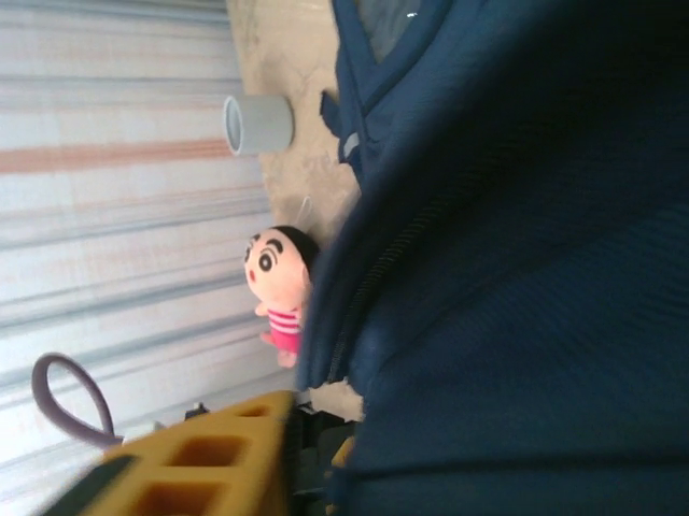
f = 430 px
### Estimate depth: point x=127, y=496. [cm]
About 5.4 cm

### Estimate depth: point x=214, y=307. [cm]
About 70.4 cm

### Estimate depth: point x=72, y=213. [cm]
About 61.4 cm

